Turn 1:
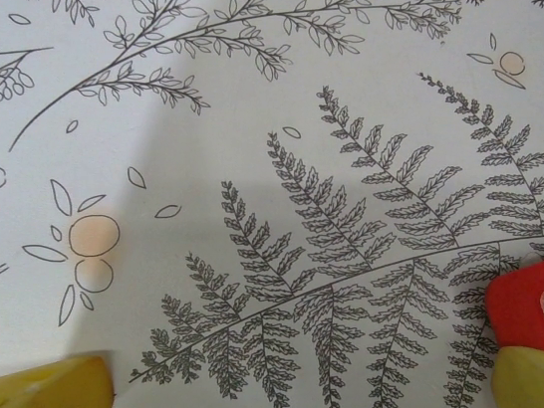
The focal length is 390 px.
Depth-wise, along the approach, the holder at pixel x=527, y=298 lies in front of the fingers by 0.009 m.
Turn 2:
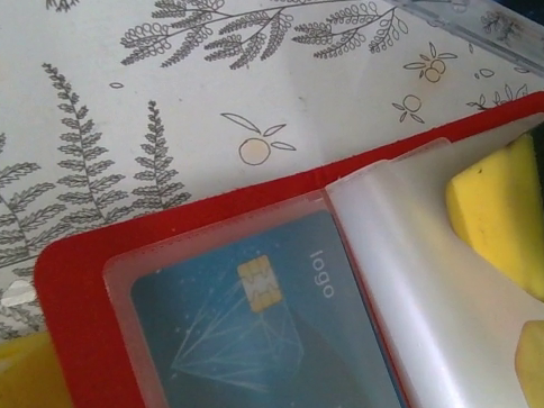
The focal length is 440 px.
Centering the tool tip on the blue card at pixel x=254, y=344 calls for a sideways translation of 0.010 m to the left.
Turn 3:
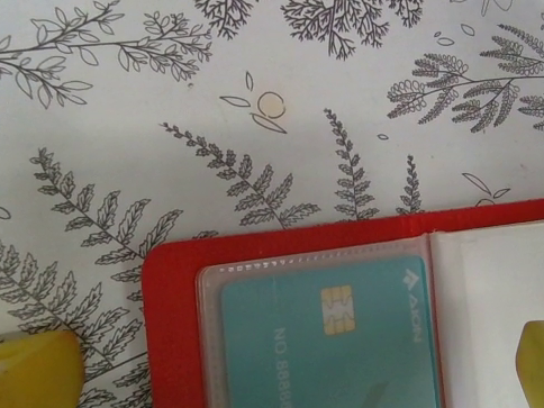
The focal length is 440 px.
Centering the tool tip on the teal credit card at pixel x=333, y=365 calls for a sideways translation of 0.008 m to the right.
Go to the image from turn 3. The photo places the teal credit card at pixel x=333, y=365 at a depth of 0.102 m.
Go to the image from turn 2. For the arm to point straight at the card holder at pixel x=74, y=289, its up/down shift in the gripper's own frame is 0.017 m up.
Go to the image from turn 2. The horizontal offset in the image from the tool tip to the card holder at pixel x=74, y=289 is 0.044 m to the left.
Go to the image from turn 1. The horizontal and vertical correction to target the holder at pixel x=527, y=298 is 0.056 m to the right and 0.015 m up.
